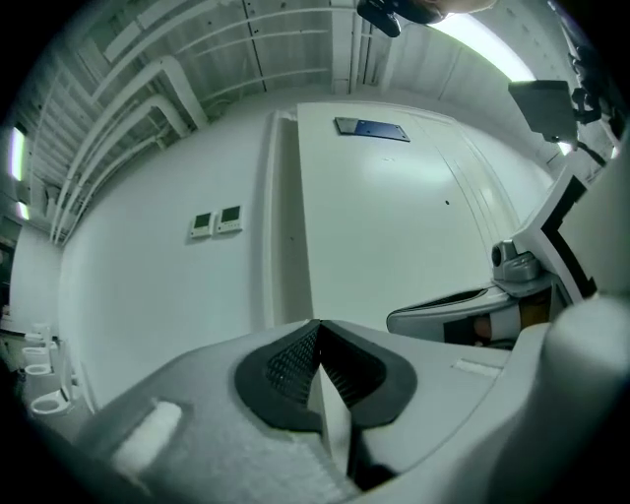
In the real scene, the surface at [202, 280] and the surface at [299, 302] are separated by 28 cm, point to point.
For the surface at [202, 280] versus the surface at [194, 143], the deeper object is the surface at [194, 143].
The surface at [238, 150] has a depth from the camera of 49 cm.
The Euclidean distance from the surface at [238, 150] to the surface at [418, 195] measures 66 cm.
Between the surface at [418, 195] and the surface at [239, 140], the more distant from the lens is the surface at [239, 140].
The segment joining the surface at [387, 162] and the surface at [194, 143] has a length of 92 cm.
Looking through the camera, the surface at [387, 162] is about 38 cm away.
